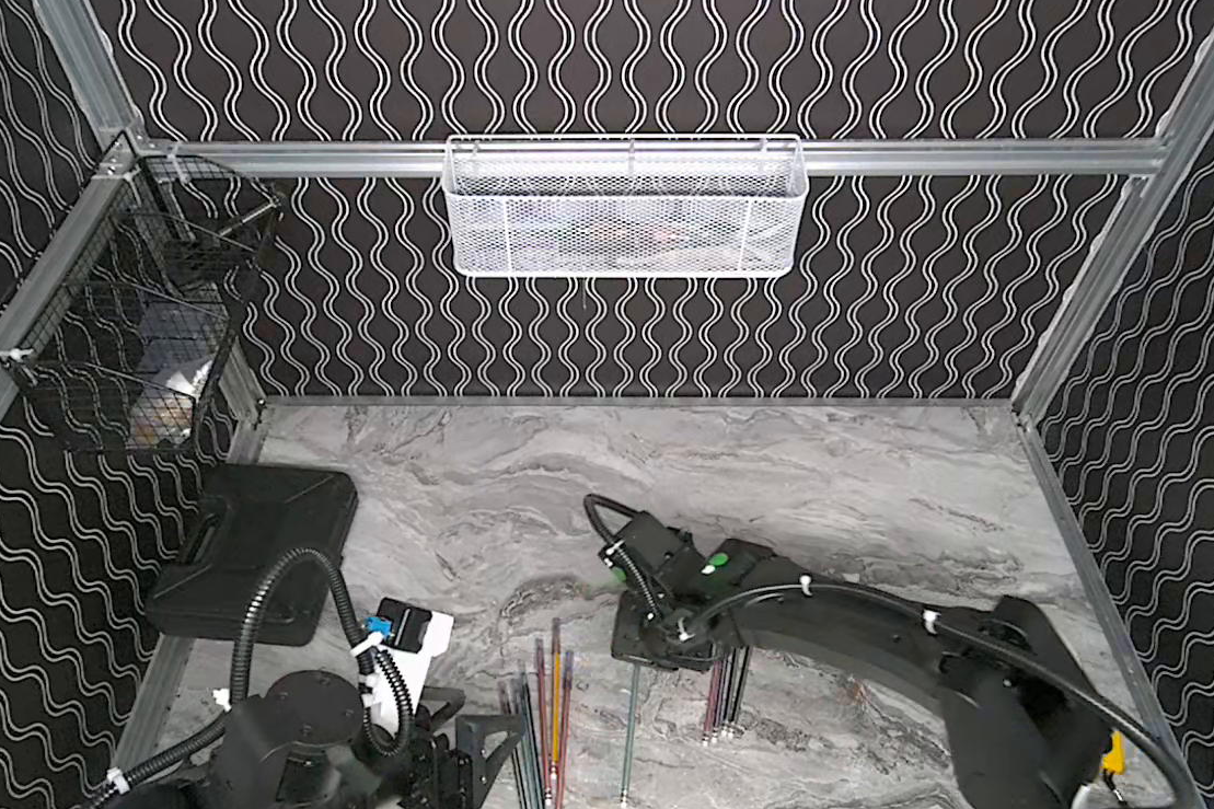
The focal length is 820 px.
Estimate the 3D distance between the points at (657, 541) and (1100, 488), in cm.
72.4
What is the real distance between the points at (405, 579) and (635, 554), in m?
0.419
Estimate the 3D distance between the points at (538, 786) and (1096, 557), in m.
0.811
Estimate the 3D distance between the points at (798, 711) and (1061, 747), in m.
0.440
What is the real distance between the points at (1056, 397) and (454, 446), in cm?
89.6
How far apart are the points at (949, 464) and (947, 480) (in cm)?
2.9
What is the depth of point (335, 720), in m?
0.468
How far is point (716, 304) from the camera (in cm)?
114.7
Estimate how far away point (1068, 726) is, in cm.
51.4
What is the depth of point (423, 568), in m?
1.051
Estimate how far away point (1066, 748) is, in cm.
50.6
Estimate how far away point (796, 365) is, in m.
1.226
